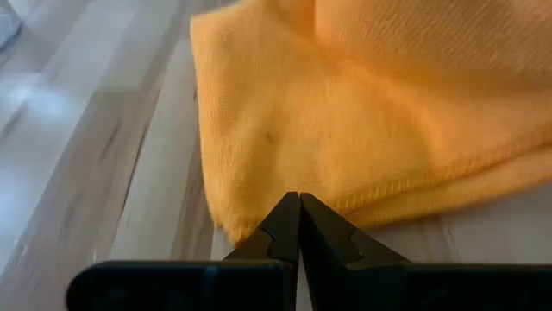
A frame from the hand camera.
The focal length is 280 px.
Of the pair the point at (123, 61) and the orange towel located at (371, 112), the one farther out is the point at (123, 61).
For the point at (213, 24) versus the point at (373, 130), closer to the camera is the point at (373, 130).
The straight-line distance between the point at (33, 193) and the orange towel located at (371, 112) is 17.4 cm.
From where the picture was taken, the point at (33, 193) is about 13.9 cm away.
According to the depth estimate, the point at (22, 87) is 18.4 cm from the camera.
